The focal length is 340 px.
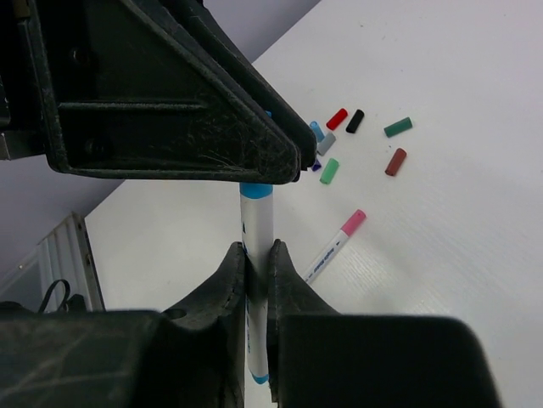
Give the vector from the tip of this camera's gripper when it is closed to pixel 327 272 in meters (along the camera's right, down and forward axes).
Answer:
(0.063, 0.050, 0.203)

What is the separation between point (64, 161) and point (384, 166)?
0.33 meters

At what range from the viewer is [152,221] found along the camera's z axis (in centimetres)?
51.6

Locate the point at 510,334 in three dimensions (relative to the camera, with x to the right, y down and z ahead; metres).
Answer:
(0.186, 0.100, 0.260)

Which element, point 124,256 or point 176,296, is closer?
point 176,296

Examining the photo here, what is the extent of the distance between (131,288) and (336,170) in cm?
32.4

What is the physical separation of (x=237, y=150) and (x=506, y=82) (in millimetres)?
380

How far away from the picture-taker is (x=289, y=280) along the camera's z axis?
0.10 m

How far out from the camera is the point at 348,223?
0.36 meters

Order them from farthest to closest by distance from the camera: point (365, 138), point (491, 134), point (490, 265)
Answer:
point (365, 138) > point (491, 134) > point (490, 265)

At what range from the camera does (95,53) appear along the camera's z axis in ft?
0.36

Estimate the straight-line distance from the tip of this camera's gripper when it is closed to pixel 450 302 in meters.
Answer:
0.22

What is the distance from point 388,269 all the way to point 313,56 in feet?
1.18

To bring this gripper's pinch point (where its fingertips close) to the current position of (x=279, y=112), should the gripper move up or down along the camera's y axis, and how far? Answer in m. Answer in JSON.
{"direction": "up", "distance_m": 0.053}

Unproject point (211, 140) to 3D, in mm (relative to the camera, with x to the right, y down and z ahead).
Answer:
(-20, -22, 112)

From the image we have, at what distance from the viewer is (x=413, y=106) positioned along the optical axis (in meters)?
0.40

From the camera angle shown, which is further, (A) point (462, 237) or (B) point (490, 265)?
(A) point (462, 237)

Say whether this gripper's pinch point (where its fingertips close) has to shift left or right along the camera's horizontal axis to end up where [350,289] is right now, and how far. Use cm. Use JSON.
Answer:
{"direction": "right", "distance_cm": 8.2}

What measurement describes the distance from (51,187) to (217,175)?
0.60 metres

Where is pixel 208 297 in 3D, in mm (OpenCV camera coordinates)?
(-17, 23, 85)

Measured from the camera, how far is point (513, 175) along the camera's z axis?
31.3 cm

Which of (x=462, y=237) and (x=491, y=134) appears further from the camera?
(x=491, y=134)

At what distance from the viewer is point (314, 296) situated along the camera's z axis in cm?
8.7

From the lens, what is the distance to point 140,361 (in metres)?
0.03

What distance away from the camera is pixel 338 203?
0.38 meters

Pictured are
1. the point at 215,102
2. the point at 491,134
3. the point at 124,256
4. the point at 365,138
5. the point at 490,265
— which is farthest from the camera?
the point at 124,256
